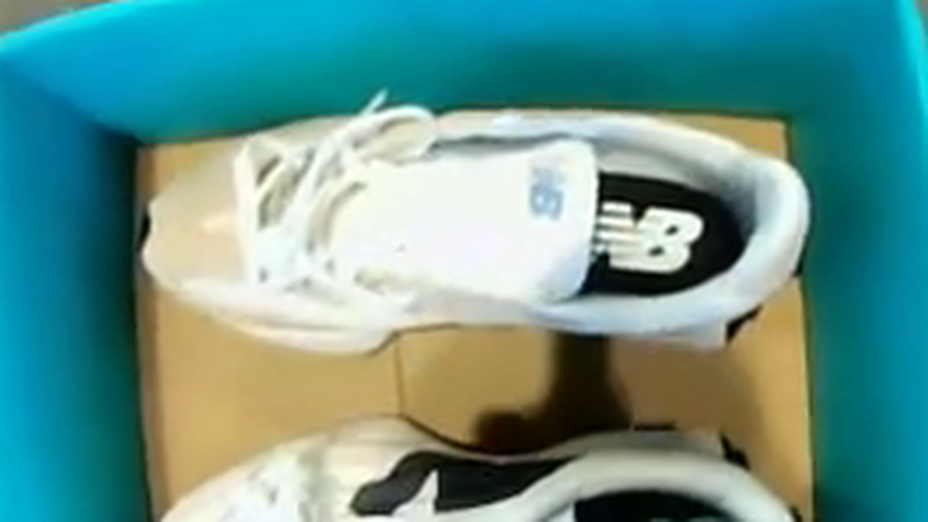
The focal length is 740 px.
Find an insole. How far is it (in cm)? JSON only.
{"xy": [667, 239], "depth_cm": 26.3}
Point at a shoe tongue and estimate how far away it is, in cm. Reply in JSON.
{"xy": [464, 222], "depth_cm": 25.3}
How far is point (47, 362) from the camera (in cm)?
25.8
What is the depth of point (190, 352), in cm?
34.5
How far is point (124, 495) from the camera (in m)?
0.32
